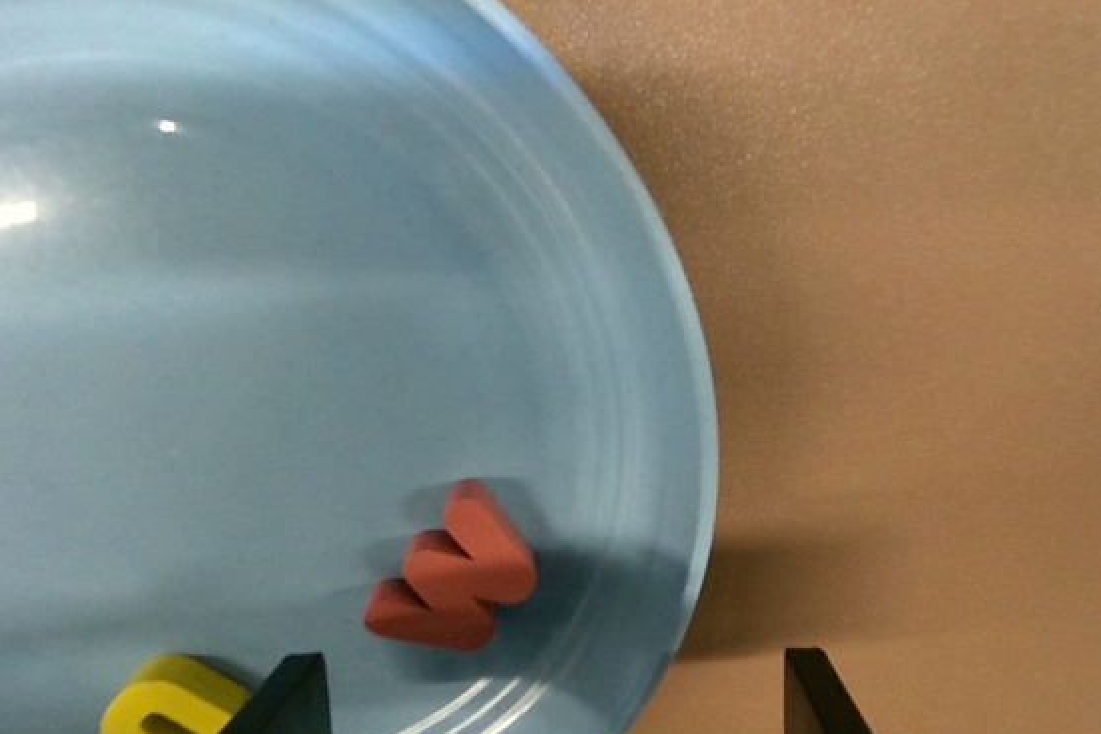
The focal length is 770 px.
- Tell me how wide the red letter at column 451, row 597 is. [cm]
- About 2.3 cm.
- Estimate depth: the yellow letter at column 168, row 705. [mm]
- About 153 mm.
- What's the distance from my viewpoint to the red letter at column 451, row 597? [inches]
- About 5.9 in.
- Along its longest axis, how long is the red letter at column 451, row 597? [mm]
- About 33 mm.
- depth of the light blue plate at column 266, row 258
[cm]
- About 13.5 cm.
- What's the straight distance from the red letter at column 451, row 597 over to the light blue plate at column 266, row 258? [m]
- About 0.072 m.
